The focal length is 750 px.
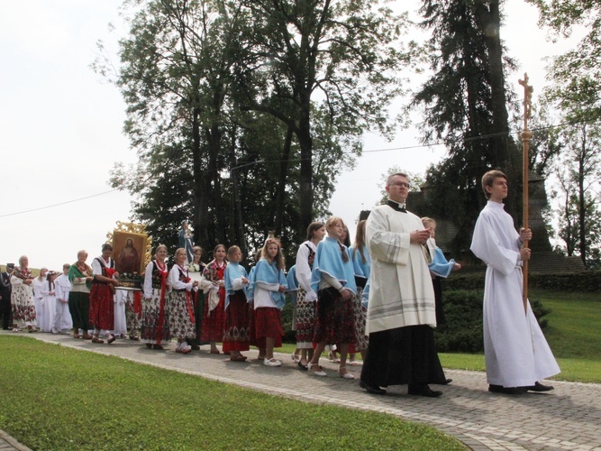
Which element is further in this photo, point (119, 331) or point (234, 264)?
point (119, 331)

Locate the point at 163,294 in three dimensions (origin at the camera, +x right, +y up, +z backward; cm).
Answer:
(-275, -139, -1496)

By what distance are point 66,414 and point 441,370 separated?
4011 millimetres

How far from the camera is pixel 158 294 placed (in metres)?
15.2

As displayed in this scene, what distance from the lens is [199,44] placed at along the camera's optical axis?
38893 mm

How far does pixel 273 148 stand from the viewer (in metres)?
45.6

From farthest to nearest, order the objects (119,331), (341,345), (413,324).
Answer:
(119,331), (341,345), (413,324)

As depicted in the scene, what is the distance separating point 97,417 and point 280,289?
594 centimetres

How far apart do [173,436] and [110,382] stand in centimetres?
291

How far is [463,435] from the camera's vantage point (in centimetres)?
564

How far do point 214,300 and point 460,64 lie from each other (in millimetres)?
21558

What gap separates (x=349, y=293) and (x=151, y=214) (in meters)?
41.9

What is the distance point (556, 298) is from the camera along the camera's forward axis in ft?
111

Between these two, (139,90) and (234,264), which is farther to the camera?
(139,90)

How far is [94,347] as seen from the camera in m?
14.6

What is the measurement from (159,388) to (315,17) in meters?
27.2

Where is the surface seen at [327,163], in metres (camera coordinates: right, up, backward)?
(1.38, 3.15, -38.15)

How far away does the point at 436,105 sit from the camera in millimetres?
31825

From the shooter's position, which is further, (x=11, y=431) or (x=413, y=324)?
(x=413, y=324)

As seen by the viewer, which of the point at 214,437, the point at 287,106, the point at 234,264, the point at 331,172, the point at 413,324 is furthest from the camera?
the point at 331,172

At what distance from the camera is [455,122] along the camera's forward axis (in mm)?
31728

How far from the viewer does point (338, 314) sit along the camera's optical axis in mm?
9633

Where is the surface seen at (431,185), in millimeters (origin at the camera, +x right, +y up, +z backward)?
(5845, 1795, -33498)
